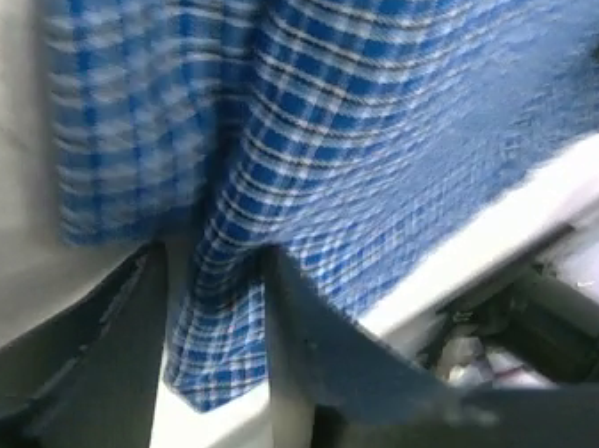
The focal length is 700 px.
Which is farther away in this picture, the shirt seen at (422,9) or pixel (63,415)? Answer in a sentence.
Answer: Depth comparison of the shirt seen at (422,9) and pixel (63,415): the farther is the shirt seen at (422,9).
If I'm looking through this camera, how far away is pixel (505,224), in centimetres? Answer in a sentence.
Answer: The depth of pixel (505,224) is 38.2 centimetres.
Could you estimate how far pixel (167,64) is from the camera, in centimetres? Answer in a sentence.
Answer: Pixel (167,64) appears at a camera distance of 11.6 centimetres.
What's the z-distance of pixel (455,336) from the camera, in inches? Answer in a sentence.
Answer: The distance between the lens and pixel (455,336) is 15.9 inches.
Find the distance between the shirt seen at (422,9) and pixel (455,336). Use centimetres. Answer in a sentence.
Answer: As the crow flies, the shirt seen at (422,9) to pixel (455,336) is 31.0 centimetres.
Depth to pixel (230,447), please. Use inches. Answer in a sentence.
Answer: Seen from the camera, pixel (230,447) lies at a depth of 10.1 inches.
